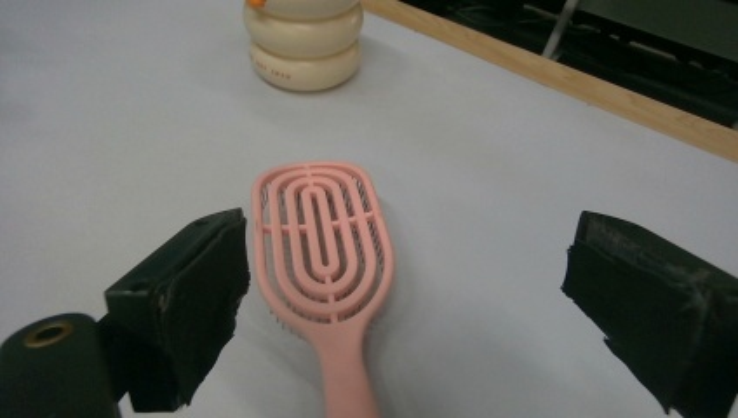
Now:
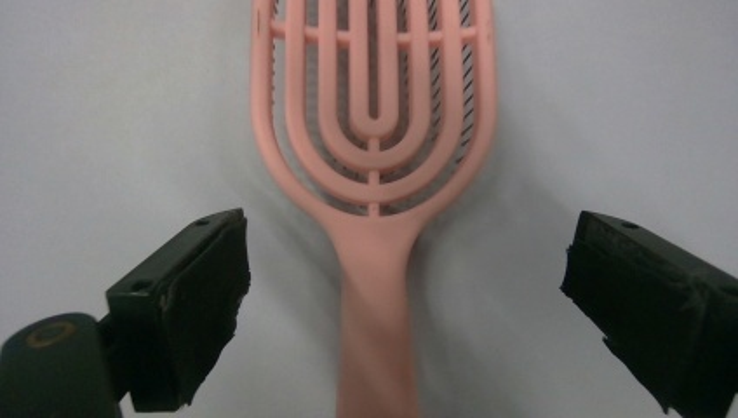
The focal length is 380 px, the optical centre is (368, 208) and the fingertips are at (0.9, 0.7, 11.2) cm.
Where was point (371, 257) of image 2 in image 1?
[338, 348]
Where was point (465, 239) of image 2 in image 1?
[401, 339]
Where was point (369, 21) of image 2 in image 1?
[315, 217]
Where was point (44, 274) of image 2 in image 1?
out of view
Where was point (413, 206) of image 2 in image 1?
[358, 312]
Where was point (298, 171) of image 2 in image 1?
[286, 301]
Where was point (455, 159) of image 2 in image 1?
[377, 281]
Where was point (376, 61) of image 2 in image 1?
[323, 237]
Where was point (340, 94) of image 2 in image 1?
[304, 257]
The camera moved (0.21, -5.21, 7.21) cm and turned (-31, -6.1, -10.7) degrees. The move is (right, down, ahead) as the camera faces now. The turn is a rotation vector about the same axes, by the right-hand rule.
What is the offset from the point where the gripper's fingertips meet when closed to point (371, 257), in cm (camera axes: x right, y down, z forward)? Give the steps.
Same point in image 1: (338, 348)
Lens distortion: small
Corrected for the turn = (338, 348) rotated by (31, 6.1, 10.7) degrees = (374, 133)
Parallax in y = 133 − 257 = -124 px
Pixels from centre = 133 − 208 = -75 px
Depth = (focal length × move down − pixels from centre × move ahead) ÷ parallax = (380 × (-5.21) − (-75) × 7.21) ÷ (-124) = (-1979.8 − (-540.75)) ÷ (-124) = -1439.05 ÷ (-124) = 11.6 cm
Right of the camera = (x − centre x) × depth ÷ focal length = (371 − 368) × 11.6 ÷ 380 = 0.1 cm
Down from the camera = (y − centre y) × depth ÷ focal length = (257 − 208) × 11.6 ÷ 380 = 1.5 cm
From the fingertips = (right, down, depth) − fingertips = (0.1, 1.5, 11.6) − (0.9, 0.7, 11.2) = (-0.8, 0.8, 0.4) cm
Would the fingertips close on that exact spot? yes
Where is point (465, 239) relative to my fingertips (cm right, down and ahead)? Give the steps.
Same point in image 1: (401, 339)
Lens distortion: small
Corrected for the turn = (401, 339) rotated by (31, 6.1, 10.7) degrees = (436, 136)
Parallax in y = 136 − 239 = -103 px
Pixels from centre = 136 − 208 = -72 px
Depth = (focal length × move down − pixels from centre × move ahead) ÷ parallax = (380 × (-5.21) − (-72) × 7.21) ÷ (-103) = (-1979.8 − (-519.12)) ÷ (-103) = -1460.68 ÷ (-103) = 14.2 cm
Right of the camera = (x − centre x) × depth ÷ focal length = (465 − 368) × 14.2 ÷ 380 = 3.6 cm
Down from the camera = (y − centre y) × depth ÷ focal length = (239 − 208) × 14.2 ÷ 380 = 1.2 cm
From the fingertips = (right, down, depth) − fingertips = (3.6, 1.2, 14.2) − (0.9, 0.7, 11.2) = (2.7, 0.5, 3.0) cm
Would the fingertips close on that exact spot? no
